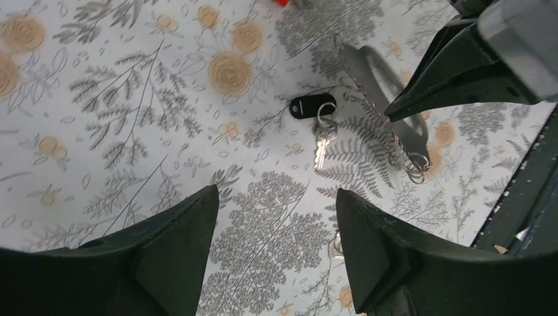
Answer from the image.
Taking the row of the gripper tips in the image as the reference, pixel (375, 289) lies below it.
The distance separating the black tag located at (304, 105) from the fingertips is 0.149m.
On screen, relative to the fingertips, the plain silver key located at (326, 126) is higher.
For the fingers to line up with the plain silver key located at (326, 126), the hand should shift 0.049m to the right.
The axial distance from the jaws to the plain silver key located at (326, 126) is 0.130m.
